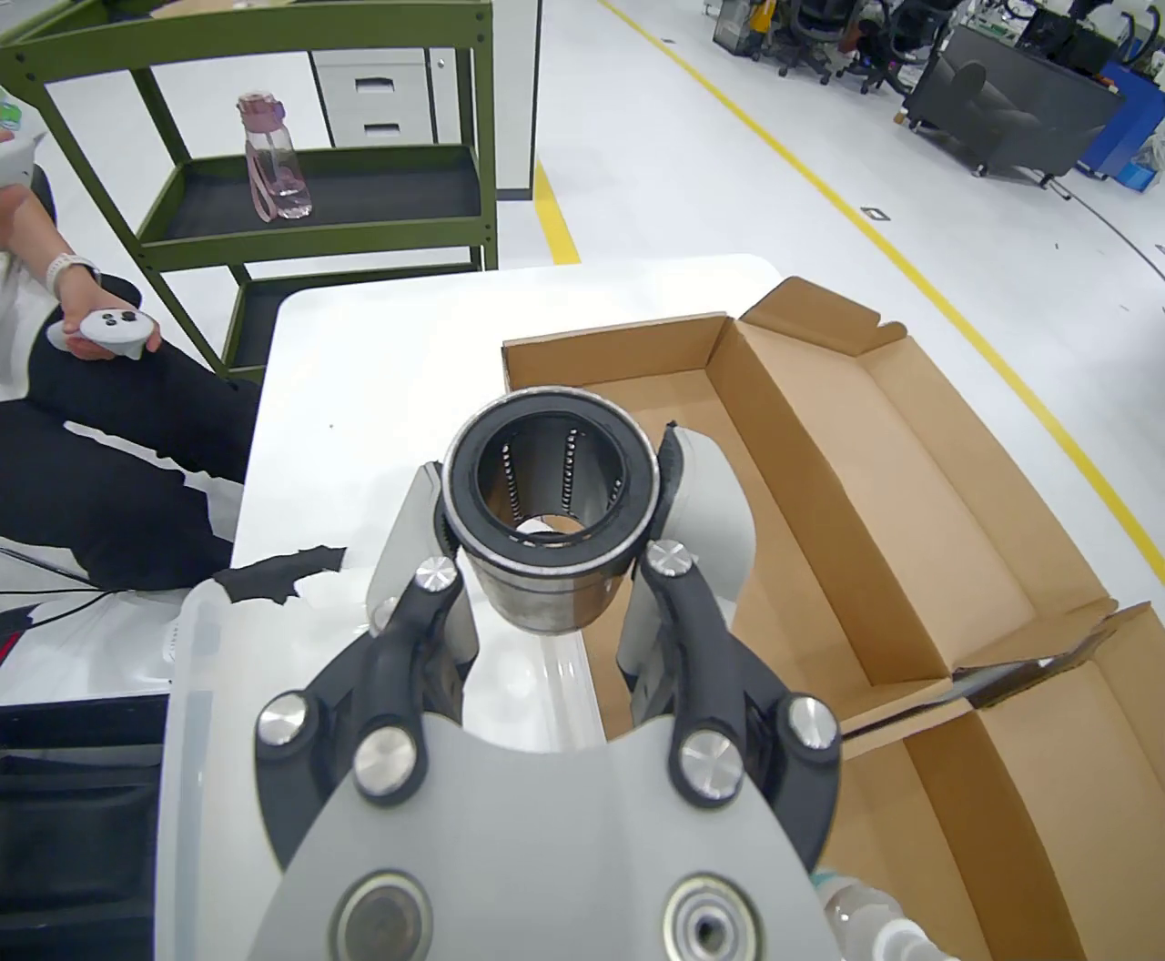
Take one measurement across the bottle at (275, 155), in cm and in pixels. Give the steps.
Real span ≈ 9.2 cm
Opposite edges: (247, 164), (293, 150)
Span in the image = √((293 - 247)² + (164 - 150)²) = 48 px
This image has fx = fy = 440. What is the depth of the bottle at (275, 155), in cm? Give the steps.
Distance from the camera = focal length × real span / span in the image = 440 × 9.2 / 48 = 84.3 cm
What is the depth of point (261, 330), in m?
1.08
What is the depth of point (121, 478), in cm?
46.9
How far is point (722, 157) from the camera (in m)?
2.07
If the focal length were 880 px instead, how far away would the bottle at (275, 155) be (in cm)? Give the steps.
Distance from the camera = focal length × real span / span in the image = 880 × 9.2 / 48 = 168.7 cm
